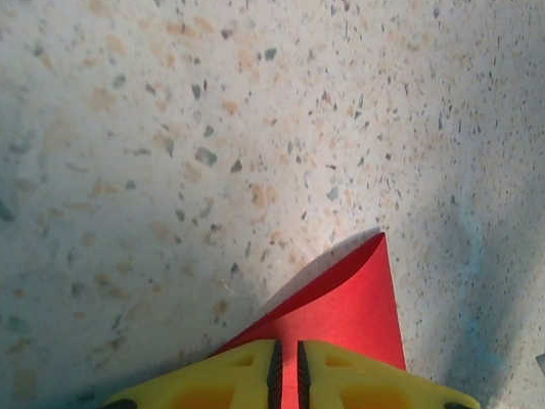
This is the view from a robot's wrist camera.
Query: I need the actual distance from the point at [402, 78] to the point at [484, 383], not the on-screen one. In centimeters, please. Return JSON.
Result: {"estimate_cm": 16.5}
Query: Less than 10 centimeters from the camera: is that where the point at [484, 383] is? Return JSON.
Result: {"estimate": false}
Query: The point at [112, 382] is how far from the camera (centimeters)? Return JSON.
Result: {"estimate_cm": 7.2}
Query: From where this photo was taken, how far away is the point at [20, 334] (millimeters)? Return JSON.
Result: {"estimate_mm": 62}
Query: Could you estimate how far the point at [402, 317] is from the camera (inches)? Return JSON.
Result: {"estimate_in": 5.4}
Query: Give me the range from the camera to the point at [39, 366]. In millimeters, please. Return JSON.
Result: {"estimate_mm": 64}
